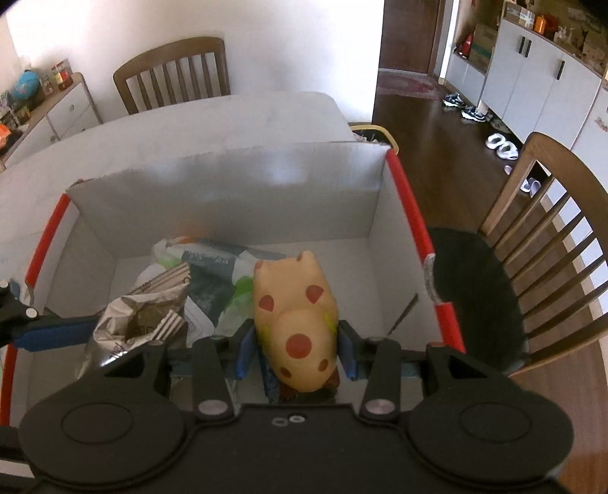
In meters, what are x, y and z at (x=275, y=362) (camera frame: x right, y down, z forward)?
(-0.010, 0.047, 0.125)

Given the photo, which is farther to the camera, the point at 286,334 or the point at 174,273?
the point at 174,273

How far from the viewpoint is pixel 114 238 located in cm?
24.3

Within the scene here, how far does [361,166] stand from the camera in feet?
0.660

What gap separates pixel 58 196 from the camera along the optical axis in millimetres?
354

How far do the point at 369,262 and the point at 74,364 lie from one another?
28.8cm

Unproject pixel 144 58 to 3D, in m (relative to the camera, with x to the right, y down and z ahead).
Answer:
(-0.578, -0.764, 0.752)

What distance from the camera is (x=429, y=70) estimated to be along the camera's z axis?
220.5 centimetres

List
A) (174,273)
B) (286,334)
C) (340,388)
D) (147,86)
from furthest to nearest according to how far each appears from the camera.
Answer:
1. (147,86)
2. (340,388)
3. (174,273)
4. (286,334)

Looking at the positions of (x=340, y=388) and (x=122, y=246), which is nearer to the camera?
(x=340, y=388)

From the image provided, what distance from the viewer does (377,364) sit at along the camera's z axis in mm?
78

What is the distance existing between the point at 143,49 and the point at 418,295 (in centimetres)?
128.6

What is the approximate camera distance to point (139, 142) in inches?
15.97

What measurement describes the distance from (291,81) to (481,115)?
175.4 centimetres

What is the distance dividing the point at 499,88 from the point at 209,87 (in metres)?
2.009

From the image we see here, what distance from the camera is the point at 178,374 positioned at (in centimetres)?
8.2

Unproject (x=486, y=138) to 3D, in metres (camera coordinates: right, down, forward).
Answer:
(1.456, -0.937, 1.675)

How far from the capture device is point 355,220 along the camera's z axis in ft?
0.829

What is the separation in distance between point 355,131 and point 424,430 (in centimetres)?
131.0

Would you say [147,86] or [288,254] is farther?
[147,86]

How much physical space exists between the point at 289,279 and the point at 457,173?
1721 millimetres

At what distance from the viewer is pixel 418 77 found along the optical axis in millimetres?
2213

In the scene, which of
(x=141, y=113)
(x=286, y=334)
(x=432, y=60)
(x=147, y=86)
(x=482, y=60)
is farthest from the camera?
(x=432, y=60)
